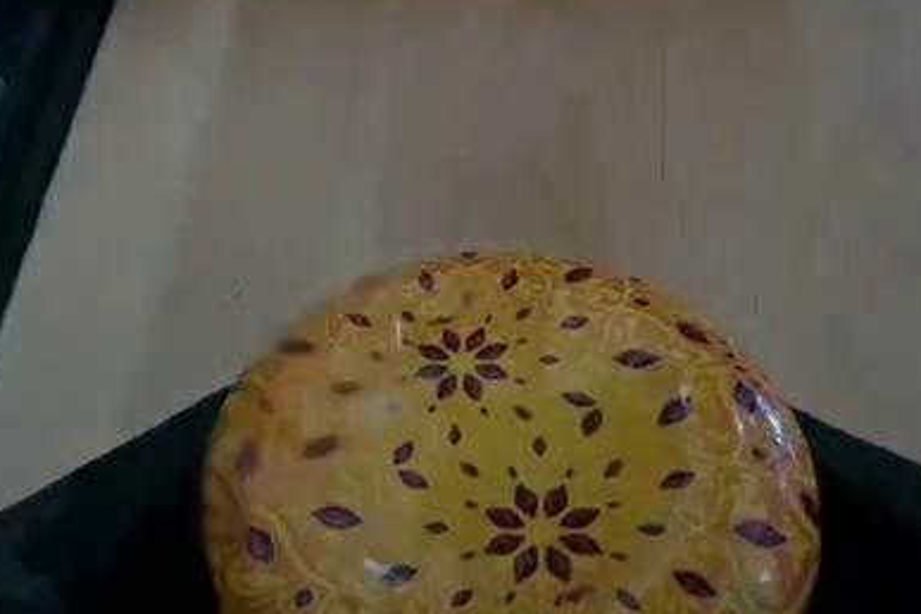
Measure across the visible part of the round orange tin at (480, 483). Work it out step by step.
True size ≈ 5.8 cm
Opposite edges: (203, 483), (817, 483)
Size in pixels = 817 - 203 = 614 px
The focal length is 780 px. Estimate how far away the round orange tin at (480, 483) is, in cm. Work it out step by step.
Distance from the camera = focal length · true size / size in pixels = 780 · 5.8 / 614 = 7.4 cm
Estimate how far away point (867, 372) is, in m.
0.15
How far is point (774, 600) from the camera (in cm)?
6.5
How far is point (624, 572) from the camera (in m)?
0.07
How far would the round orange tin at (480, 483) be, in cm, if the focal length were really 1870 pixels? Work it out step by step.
Distance from the camera = focal length · true size / size in pixels = 1870 · 5.8 / 614 = 17.7 cm
